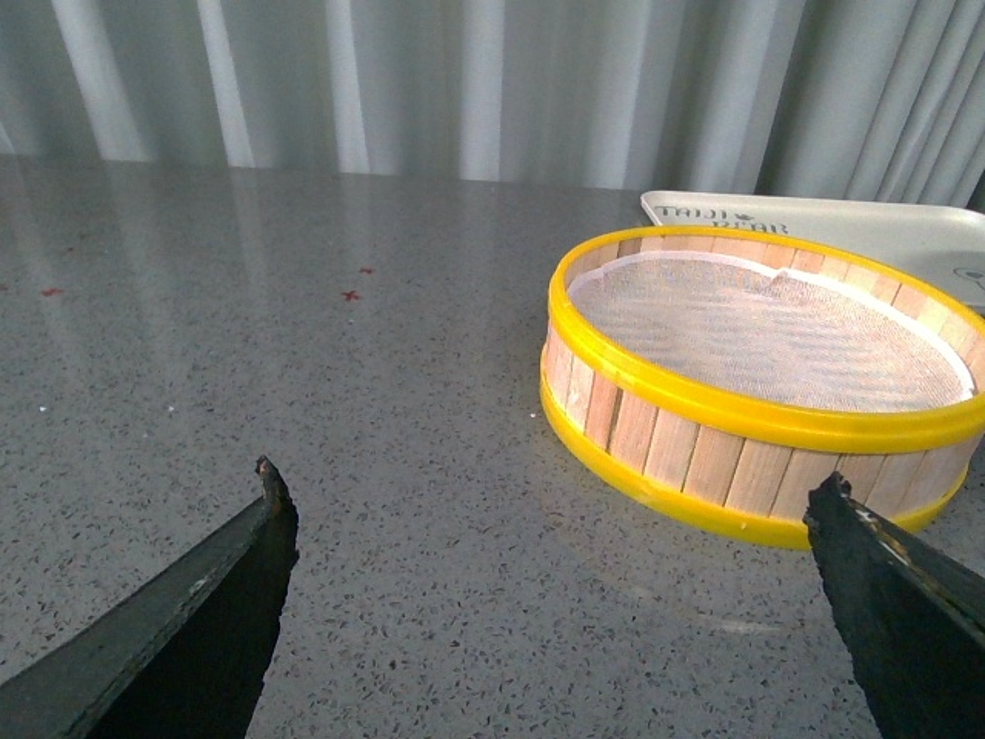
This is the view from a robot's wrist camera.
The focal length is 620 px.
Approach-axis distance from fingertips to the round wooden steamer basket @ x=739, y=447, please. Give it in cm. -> 11.6 cm
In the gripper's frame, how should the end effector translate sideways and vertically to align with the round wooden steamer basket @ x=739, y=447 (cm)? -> right by 8.8 cm, down by 7.3 cm
